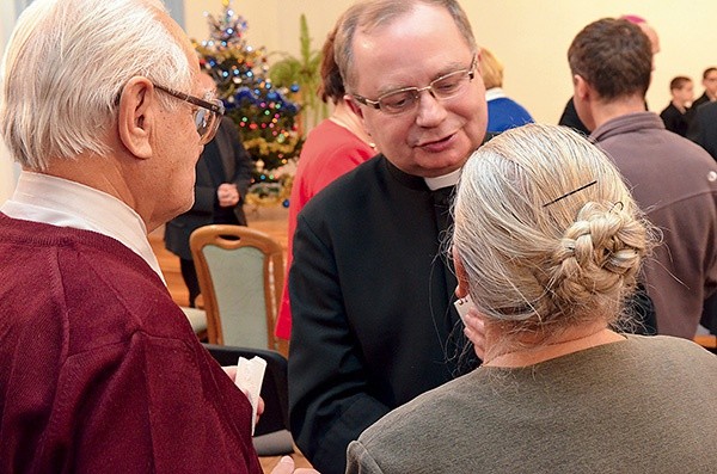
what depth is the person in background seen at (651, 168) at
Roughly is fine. around 149 in
